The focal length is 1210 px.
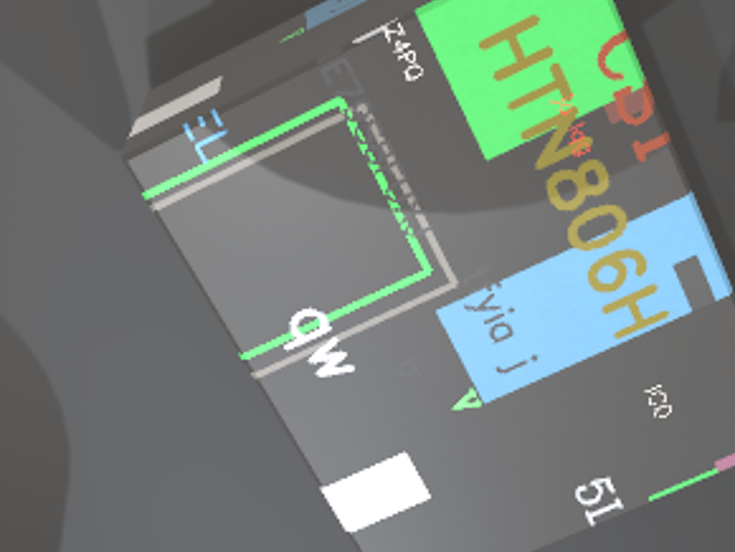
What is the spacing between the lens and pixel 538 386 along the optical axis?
0.18 m

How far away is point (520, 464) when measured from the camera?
188 millimetres

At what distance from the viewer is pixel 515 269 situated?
175 millimetres

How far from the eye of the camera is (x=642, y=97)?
0.17 m

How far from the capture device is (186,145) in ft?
0.54

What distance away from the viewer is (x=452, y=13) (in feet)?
0.52

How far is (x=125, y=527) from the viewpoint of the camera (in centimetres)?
23.2

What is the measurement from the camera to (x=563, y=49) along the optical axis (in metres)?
0.16
